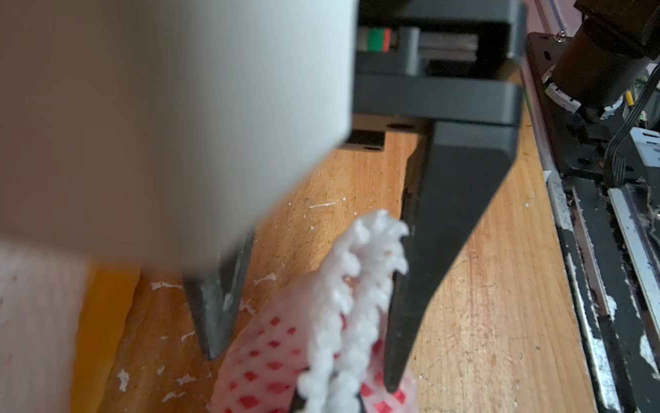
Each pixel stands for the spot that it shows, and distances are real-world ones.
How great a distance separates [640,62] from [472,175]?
31.9cm

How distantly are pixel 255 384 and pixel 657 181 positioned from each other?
15.59 inches

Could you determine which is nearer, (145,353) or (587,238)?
(145,353)

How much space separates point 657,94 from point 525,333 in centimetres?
28.7

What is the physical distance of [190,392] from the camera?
0.19 meters

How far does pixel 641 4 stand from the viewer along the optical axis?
9.46 inches

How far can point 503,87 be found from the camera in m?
0.07

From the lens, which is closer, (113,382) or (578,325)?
(113,382)

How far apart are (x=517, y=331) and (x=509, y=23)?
0.689ft

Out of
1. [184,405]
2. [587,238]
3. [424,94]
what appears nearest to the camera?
[424,94]

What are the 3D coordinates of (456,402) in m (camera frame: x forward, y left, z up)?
(0.201, -0.074, -0.107)

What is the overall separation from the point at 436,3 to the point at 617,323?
27.0 centimetres

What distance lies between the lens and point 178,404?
18.8 centimetres

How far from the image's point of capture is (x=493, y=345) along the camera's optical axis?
8.76 inches

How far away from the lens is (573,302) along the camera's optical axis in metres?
0.25

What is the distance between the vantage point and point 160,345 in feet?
0.67

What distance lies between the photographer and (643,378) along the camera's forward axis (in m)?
0.22

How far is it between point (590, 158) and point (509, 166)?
0.31 meters

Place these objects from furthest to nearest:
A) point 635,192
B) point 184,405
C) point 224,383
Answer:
point 635,192 > point 184,405 > point 224,383

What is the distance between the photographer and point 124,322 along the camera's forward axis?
20.9 cm

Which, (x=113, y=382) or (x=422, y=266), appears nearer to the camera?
(x=422, y=266)

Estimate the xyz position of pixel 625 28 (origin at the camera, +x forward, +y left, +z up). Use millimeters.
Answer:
(254, -228, 128)

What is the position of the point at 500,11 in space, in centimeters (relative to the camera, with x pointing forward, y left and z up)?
(7.6, -3.9, 4.2)
